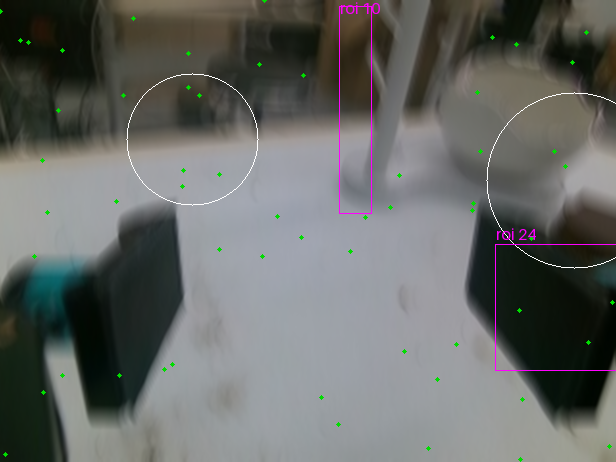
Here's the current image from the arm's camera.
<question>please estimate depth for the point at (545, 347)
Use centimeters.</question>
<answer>The depth is 8.0 centimetres.</answer>
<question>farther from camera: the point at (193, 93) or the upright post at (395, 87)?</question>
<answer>The point at (193, 93).</answer>
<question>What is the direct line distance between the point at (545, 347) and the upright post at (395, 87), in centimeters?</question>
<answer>Close to 28.5 centimetres.</answer>
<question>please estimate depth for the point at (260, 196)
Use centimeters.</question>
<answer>It's 34.4 centimetres away.</answer>
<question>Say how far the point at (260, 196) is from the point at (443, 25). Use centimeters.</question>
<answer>Close to 234.4 centimetres.</answer>
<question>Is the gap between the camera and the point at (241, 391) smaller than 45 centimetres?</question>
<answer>yes</answer>
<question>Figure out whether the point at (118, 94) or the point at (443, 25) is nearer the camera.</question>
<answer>Going with the point at (118, 94).</answer>
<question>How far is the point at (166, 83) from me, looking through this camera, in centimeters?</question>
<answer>Roughly 226.7 centimetres from the viewpoint.</answer>
